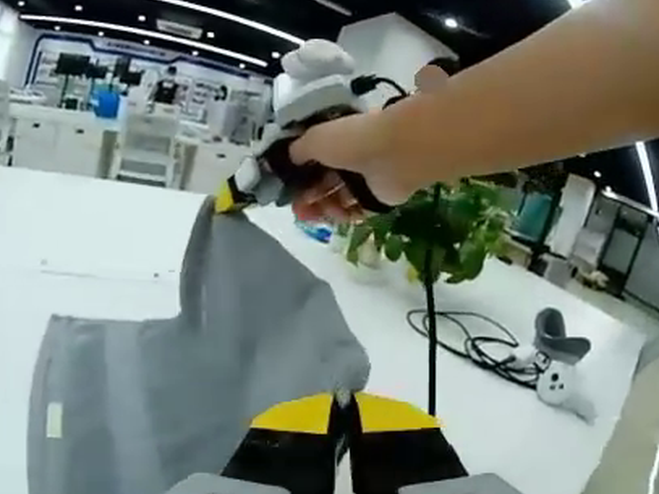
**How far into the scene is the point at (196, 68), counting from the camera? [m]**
5.50

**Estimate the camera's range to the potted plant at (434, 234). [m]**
0.68

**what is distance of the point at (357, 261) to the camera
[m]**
0.77

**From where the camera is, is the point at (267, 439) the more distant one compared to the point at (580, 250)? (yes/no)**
no

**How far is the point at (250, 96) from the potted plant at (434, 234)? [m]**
6.52

